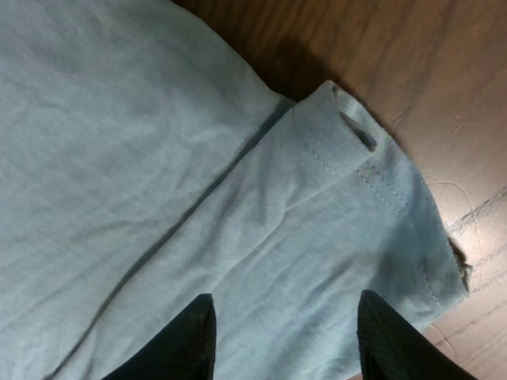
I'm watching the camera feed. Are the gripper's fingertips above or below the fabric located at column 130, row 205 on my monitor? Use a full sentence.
The gripper's fingertips appear below the fabric located at column 130, row 205 in the 2D image.
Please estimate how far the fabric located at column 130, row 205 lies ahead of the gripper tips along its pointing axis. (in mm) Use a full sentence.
Along where the gripper points, the separation between its tips and the fabric located at column 130, row 205 is 78 mm.
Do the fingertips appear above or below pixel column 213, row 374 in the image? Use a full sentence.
The fingertips appear above pixel column 213, row 374 in the image.
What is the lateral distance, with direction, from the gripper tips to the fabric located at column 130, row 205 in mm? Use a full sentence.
Centering the tool tip on the fabric located at column 130, row 205 calls for a sideways translation of 74 mm left.
